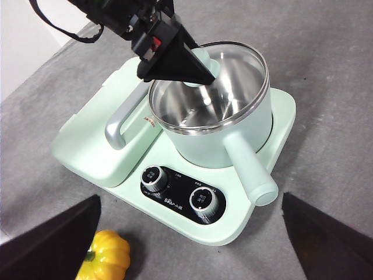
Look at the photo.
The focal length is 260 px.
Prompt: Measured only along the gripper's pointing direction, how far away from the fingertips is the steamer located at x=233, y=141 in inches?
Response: 6.8 inches.

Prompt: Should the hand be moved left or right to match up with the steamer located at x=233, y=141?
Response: Right.

